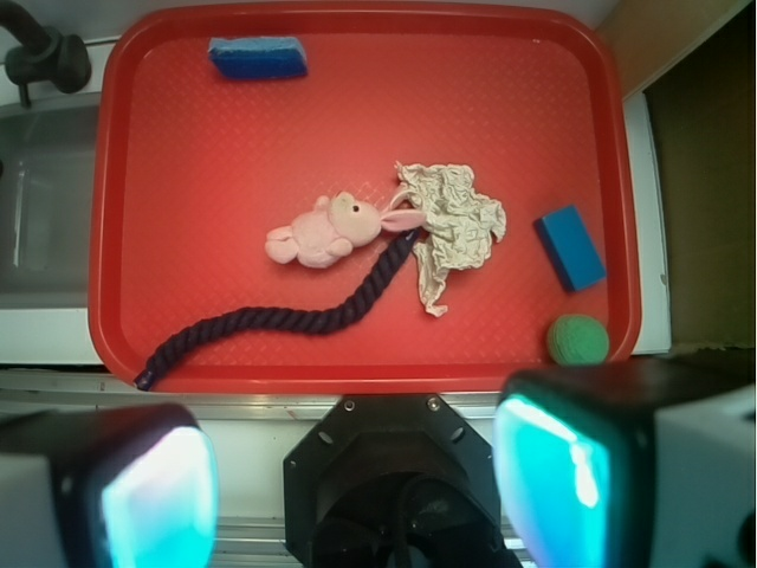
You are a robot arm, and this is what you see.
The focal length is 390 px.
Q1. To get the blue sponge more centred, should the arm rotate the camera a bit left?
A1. Yes.

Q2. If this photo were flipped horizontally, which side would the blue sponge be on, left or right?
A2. Right.

